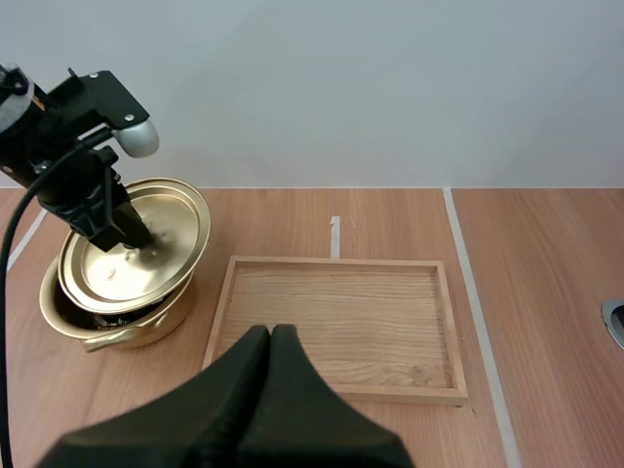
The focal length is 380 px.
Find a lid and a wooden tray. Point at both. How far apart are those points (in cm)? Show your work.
Lid: at (120, 280), depth ≈ 39.4 cm
Wooden tray: at (373, 321), depth ≈ 42.4 cm
Gap in the image plane ≈ 27.3 cm
Depth gap = 42.4 - 39.4 = 3.0 cm
Total distance = √(gap in the image plane² + depth gap²) = √(27.3² + 3.0²) = 27.5 cm
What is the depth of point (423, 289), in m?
0.447
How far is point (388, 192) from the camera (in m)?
0.566
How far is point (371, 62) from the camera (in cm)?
42.8
